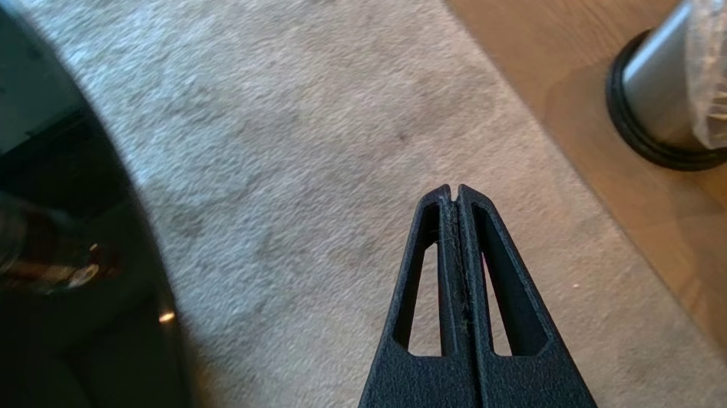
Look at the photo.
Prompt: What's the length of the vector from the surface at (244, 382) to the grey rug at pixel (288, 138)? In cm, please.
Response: 35.5

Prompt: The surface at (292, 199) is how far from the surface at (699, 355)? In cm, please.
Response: 61.4

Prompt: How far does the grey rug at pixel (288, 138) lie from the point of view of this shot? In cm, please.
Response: 77.3

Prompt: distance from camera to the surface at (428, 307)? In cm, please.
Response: 66.2

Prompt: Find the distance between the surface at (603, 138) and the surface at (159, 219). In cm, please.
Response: 66.9

